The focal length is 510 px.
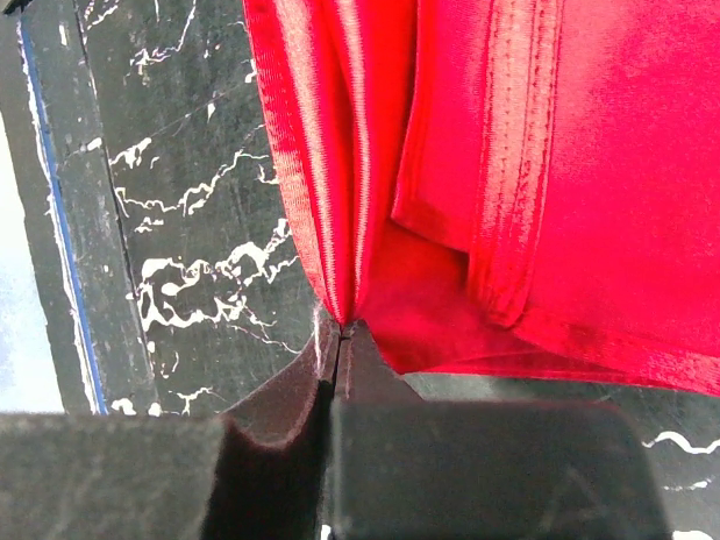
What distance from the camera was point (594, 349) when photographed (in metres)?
0.15

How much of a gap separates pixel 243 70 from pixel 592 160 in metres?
0.16

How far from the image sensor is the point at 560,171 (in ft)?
0.46

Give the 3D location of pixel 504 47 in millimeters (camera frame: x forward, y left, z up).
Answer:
(144, -42, 64)

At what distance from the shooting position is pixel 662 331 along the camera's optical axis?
0.453 ft

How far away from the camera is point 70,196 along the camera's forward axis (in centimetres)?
33.3

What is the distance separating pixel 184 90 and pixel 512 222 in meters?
0.18

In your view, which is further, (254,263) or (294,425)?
(254,263)

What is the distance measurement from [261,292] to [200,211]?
5.6 centimetres

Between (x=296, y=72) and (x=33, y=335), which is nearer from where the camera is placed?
(x=296, y=72)

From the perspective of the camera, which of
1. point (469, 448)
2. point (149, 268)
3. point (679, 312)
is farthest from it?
point (149, 268)

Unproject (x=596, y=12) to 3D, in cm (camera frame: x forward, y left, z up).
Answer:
(13.2, -6.3, 6.9)

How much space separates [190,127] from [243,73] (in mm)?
45

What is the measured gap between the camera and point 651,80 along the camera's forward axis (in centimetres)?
12.9

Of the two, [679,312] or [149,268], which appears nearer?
[679,312]

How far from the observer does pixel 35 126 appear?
13.56 inches

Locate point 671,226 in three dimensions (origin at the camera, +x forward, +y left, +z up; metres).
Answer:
(0.132, -0.083, 0.012)

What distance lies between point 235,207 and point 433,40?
12.7 centimetres

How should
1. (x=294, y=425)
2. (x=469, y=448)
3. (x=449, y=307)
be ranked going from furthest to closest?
(x=449, y=307) > (x=294, y=425) > (x=469, y=448)

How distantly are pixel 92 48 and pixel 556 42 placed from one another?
0.27 m

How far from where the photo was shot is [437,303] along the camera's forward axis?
6.26 inches

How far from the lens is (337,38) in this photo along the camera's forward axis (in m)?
0.14

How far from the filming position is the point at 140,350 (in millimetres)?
305
